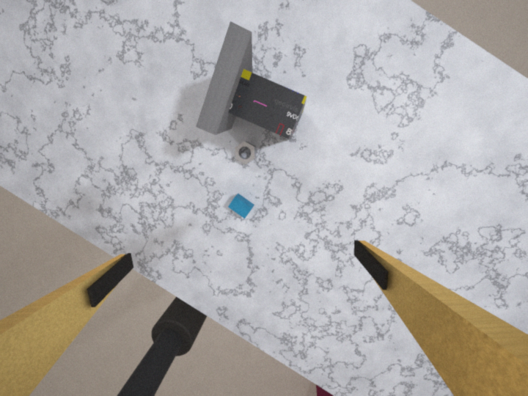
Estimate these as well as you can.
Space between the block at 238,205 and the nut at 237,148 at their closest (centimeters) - 5.5 cm
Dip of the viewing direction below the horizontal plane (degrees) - 75 degrees
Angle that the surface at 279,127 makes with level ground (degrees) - 0 degrees
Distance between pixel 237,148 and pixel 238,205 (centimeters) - 9.4 cm
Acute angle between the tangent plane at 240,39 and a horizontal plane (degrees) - 11 degrees
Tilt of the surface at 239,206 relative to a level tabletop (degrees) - 0 degrees
